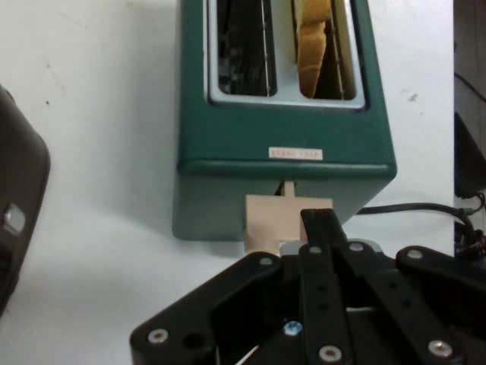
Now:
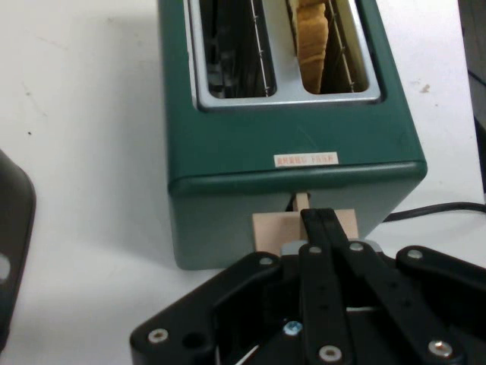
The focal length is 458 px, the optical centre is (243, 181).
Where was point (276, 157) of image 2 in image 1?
[270, 148]
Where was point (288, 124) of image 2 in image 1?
[283, 122]
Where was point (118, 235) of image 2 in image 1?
[122, 203]
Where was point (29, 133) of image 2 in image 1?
[48, 103]
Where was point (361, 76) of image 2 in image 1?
[350, 86]
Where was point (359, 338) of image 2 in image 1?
on the gripper
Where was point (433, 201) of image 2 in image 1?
[407, 201]
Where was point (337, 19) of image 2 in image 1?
[336, 33]
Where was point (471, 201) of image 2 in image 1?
[441, 203]
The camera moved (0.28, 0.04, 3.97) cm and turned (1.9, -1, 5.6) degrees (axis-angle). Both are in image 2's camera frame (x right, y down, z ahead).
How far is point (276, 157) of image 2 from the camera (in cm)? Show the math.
Match in image 1: (270, 148)
Lens distortion: small
Corrected for the turn = (270, 148) rotated by (-1.9, 1, -5.6) degrees = (275, 160)
Disparity in y = 160 - 157 = 3 px, too small to triangulate
Estimated depth ≈ 21.8 cm
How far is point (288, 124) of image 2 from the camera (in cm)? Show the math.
Match in image 1: (283, 122)
Lens distortion: small
Corrected for the turn = (283, 122) rotated by (-1.9, 1, -5.6) degrees = (286, 133)
Disparity in y = 133 - 124 = 9 px, too small to triangulate
Estimated depth ≈ 22.6 cm
